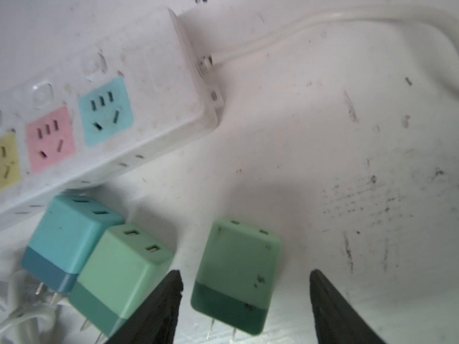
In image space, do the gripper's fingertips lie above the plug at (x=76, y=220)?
no
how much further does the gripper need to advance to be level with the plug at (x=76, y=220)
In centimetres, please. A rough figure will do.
3 cm
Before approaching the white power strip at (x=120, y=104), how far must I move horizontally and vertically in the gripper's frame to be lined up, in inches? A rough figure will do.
left: 3 in, up: 3 in
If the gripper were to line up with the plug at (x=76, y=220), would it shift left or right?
left
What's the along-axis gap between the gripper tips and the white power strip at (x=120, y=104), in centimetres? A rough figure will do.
7 cm
